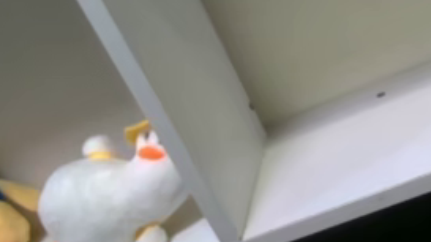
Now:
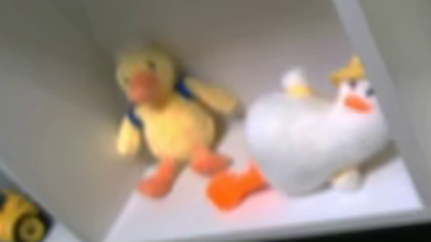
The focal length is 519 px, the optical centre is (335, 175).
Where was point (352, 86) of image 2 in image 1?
[146, 138]
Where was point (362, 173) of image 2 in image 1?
[169, 233]
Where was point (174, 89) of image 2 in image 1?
out of view
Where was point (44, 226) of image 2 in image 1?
out of view
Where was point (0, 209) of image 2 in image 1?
out of view
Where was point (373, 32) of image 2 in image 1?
[131, 49]
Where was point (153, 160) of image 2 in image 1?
out of view
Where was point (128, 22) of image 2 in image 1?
out of view
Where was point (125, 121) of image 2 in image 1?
out of view
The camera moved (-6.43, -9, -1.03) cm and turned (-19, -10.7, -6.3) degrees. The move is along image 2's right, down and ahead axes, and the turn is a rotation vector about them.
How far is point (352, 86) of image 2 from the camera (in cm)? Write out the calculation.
In image 1: (146, 138)
Lens distortion: small
Corrected for the turn = (146, 138) rotated by (19, 10.7, 6.3) degrees = (254, -56)
Disparity in y = -56 - 86 = -142 px
Pixels from centre = -56 - 175 = -231 px
Depth = (focal length * move down - pixels from centre * move ahead) / disparity = (519 * (-9) - (-231) * (-1.03)) / (-142) = (-4671 - 237.93) / (-142) = -4908.93 / (-142) = 34.6 cm
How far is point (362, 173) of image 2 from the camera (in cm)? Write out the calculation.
In image 1: (169, 233)
Lens distortion: small
Corrected for the turn = (169, 233) rotated by (19, 10.7, 6.3) degrees = (273, 47)
Disparity in y = 47 - 173 = -126 px
Pixels from centre = 47 - 175 = -128 px
Depth = (focal length * move down - pixels from centre * move ahead) / disparity = (519 * (-9) - (-128) * (-1.03)) / (-126) = (-4671 - 131.84) / (-126) = -4802.84 / (-126) = 38.1 cm
